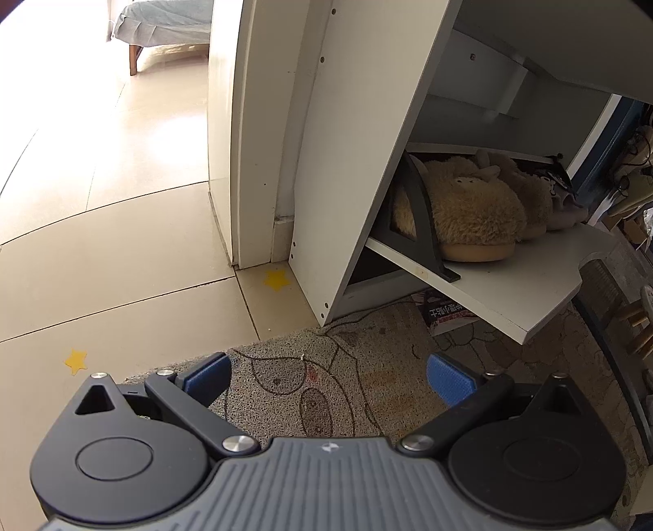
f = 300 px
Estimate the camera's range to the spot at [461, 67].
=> Approx. 34.6 centimetres
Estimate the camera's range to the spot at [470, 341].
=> Approx. 52.6 centimetres
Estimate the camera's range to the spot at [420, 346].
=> Approx. 49.9 centimetres
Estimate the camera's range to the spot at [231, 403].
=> Approx. 38.5 centimetres
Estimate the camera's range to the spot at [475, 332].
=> Approx. 54.2 centimetres
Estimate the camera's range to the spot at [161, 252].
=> Approx. 51.3 centimetres
